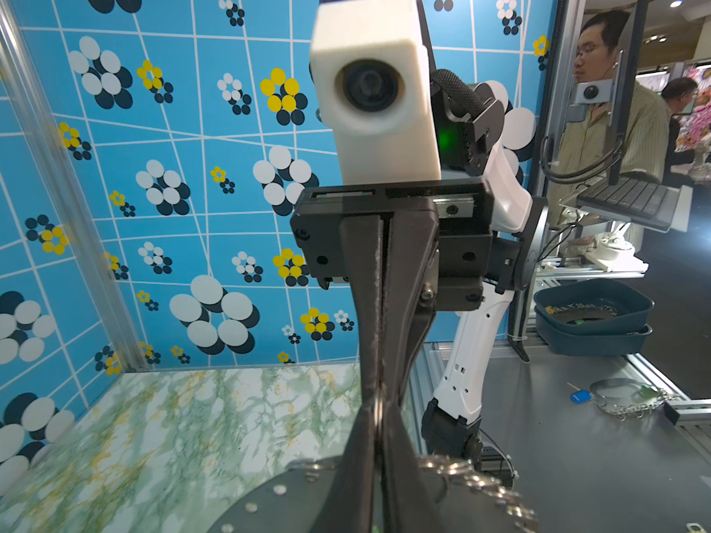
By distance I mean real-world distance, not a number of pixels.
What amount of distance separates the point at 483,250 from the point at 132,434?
78.1cm

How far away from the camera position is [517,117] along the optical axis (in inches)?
23.64

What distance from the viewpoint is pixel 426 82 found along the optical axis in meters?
0.096

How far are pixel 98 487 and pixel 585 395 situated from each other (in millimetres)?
957

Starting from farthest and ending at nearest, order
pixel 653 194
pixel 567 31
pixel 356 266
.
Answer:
pixel 653 194, pixel 567 31, pixel 356 266

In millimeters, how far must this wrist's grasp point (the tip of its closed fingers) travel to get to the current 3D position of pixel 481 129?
208

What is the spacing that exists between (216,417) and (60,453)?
0.889 ft

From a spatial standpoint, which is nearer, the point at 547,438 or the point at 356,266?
the point at 356,266

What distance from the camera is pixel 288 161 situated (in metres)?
0.649

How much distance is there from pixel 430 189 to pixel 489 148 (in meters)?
0.124

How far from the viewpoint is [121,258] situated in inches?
29.15

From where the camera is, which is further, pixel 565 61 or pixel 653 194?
pixel 653 194

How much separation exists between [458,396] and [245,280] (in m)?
0.554

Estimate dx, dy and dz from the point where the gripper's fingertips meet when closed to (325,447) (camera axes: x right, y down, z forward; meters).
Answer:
(-0.061, 0.280, 0.499)

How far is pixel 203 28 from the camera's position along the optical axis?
0.543 metres

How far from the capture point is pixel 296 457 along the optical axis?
582 millimetres

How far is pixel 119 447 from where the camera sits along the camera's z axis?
2.039ft

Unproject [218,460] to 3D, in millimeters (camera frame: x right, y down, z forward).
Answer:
(-252, 335, 587)

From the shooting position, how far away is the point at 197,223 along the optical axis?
0.709 meters

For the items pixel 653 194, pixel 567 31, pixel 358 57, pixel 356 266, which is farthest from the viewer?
pixel 653 194

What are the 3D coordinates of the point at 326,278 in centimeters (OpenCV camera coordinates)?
(-1.7, 0.6, 18.0)

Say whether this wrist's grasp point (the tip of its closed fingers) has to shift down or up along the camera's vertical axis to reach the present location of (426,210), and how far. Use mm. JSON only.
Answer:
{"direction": "up", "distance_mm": 70}

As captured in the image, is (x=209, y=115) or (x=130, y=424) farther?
(x=130, y=424)

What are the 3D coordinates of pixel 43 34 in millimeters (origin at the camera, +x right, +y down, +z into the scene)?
(-563, -392, 550)

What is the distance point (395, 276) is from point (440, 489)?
66 millimetres

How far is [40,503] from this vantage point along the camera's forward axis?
546 mm

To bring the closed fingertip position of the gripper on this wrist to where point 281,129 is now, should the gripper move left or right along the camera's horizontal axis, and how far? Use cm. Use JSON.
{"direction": "left", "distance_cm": 15.8}
